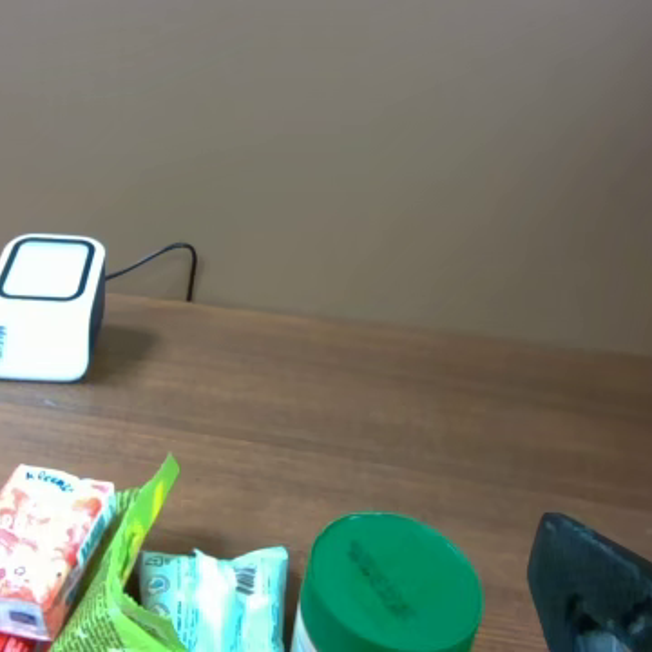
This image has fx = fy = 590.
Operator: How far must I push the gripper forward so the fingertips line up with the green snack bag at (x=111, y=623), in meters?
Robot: 0.080 meters.
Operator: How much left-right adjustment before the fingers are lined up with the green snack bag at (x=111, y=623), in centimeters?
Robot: 5.1 centimeters left.
